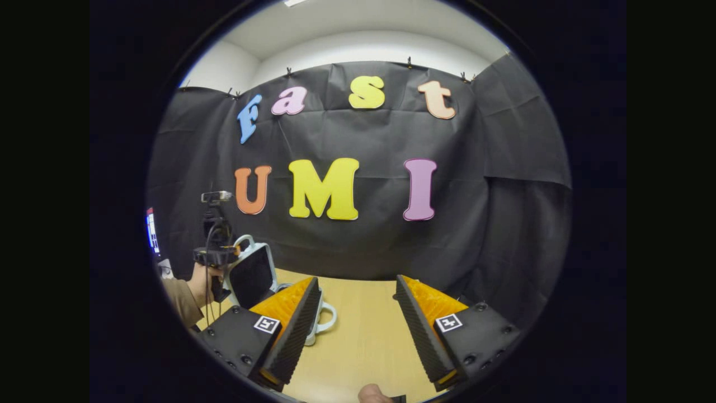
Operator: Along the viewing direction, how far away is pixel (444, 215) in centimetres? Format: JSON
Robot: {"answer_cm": 82.4}
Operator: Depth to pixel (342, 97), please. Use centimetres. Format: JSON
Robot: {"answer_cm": 79.0}
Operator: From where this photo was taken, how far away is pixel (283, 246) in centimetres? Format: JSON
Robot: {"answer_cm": 92.8}
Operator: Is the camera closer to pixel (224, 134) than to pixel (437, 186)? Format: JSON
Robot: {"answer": false}
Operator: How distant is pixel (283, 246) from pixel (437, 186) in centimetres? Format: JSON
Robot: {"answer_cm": 90.4}
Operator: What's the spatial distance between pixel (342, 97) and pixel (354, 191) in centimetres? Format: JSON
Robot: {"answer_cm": 59.5}
